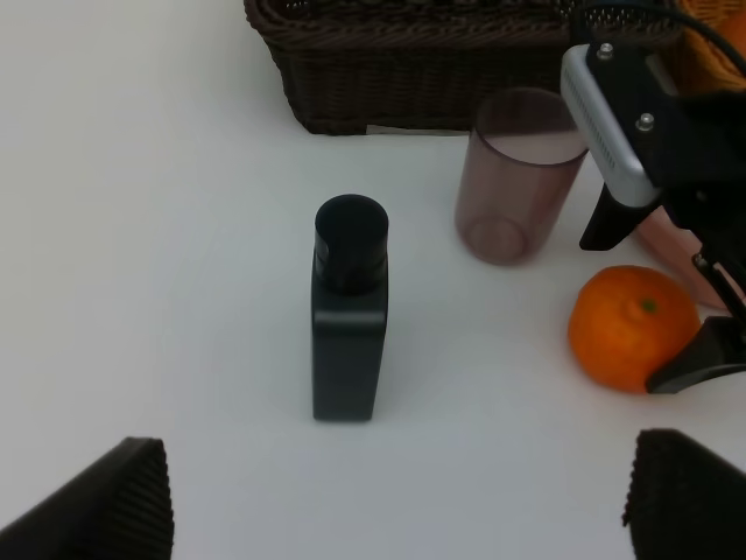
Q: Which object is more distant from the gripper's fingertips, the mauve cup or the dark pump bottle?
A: mauve cup
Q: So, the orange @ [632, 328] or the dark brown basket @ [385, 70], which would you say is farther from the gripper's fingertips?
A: dark brown basket
